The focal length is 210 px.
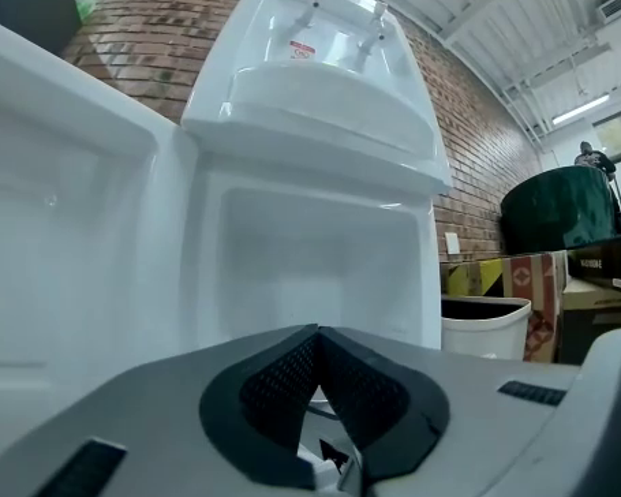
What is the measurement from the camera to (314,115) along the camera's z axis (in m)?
0.14

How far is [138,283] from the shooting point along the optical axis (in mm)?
102

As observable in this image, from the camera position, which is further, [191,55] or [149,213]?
[191,55]

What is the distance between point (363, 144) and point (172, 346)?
0.21m

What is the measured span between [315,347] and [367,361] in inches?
1.43

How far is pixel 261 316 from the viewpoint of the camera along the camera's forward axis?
0.32m

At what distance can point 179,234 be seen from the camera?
128mm

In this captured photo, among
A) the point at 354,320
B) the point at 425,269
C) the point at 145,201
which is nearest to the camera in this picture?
the point at 145,201

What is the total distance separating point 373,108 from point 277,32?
0.677 feet

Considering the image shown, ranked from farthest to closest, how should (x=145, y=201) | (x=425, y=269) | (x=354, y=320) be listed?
(x=354, y=320) → (x=425, y=269) → (x=145, y=201)

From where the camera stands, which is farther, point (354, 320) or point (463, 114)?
point (463, 114)

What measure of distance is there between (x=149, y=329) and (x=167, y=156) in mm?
110

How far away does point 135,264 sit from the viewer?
101 millimetres

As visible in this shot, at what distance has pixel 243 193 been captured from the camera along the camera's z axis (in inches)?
6.54

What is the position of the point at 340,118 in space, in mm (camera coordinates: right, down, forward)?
(23, -102, 140)

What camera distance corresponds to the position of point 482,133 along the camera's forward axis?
0.97m

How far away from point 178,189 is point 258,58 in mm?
171

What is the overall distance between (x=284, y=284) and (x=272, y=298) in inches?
1.16

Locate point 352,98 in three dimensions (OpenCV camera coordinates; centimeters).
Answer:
(3.3, -11.9, 13.6)

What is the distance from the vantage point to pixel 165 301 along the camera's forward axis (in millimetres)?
119

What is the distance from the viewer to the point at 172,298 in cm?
12.3

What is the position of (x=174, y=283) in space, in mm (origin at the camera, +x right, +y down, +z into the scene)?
(-89, 25, 124)

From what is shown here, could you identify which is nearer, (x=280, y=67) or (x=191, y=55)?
(x=280, y=67)
